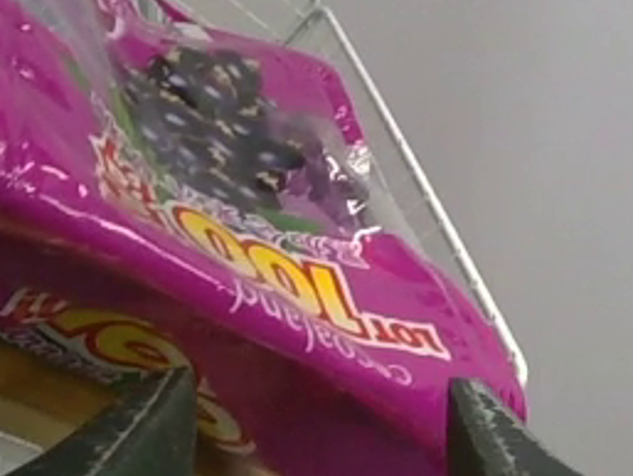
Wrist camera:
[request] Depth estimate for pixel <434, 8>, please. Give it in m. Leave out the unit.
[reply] 0.58
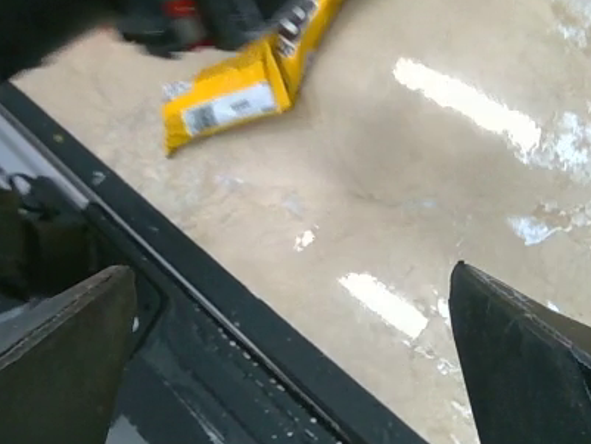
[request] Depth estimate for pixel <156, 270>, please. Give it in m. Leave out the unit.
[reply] 0.47
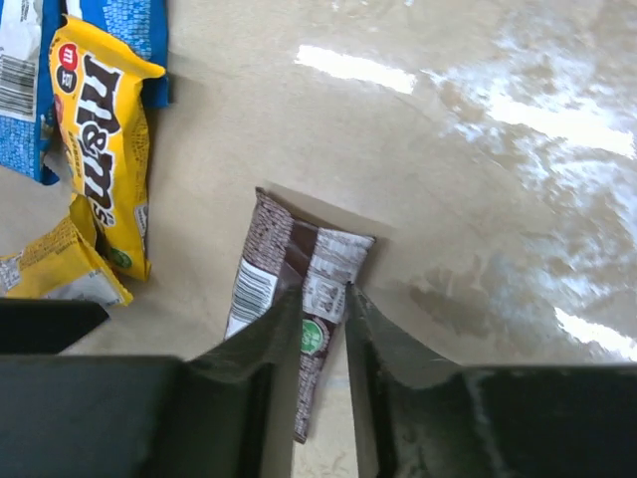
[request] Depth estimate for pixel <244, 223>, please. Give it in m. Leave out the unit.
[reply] 0.20
